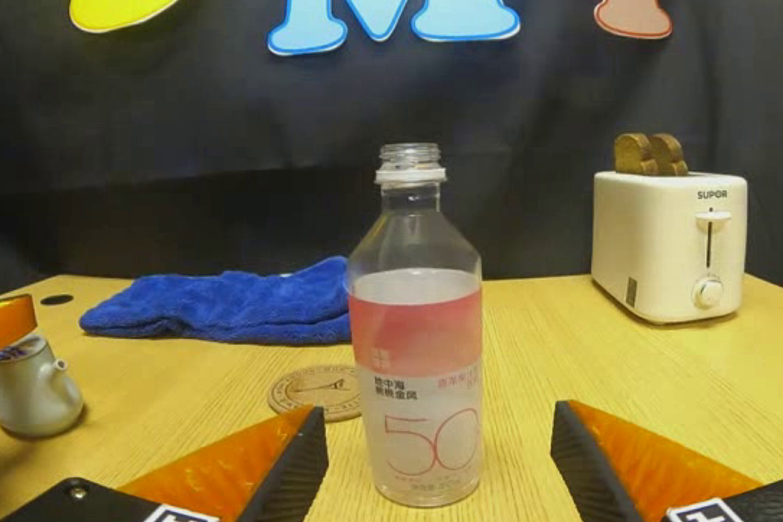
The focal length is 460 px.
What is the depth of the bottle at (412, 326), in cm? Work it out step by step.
Physical size ≈ 5.0 cm
Edge pixels: (351, 327), (482, 325)
Apparent size = √((482 - 351)² + (327 - 325)²) = 131 px
Distance = focal length × physical size / apparent size = 460 × 5.0 / 131 = 17.6 cm
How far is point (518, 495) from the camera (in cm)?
18.7
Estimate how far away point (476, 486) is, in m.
0.196
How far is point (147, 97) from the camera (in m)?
0.584
